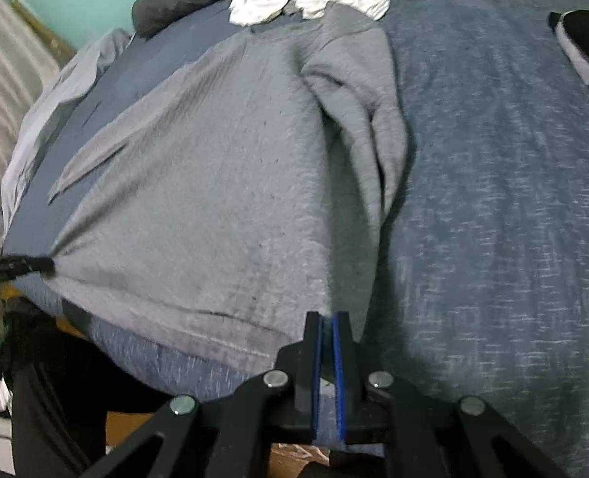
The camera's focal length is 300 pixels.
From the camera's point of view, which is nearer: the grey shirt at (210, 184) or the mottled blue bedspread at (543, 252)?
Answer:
The mottled blue bedspread is closer to the camera.
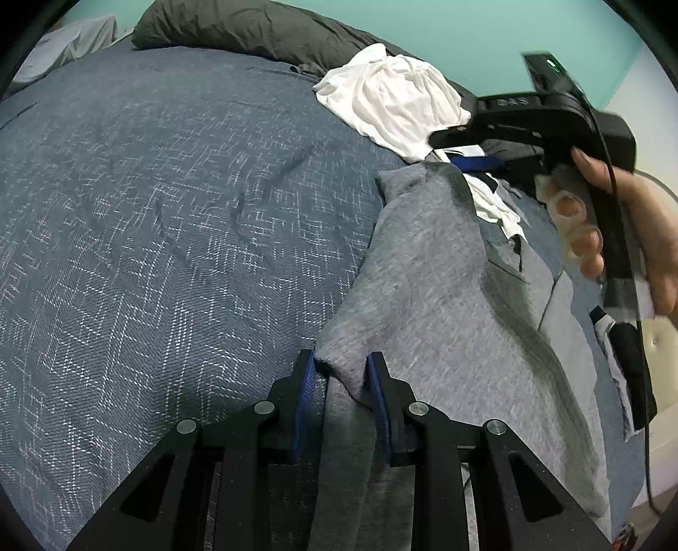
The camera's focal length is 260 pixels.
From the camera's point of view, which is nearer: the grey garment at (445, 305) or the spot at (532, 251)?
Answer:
The grey garment at (445, 305) is closer to the camera.
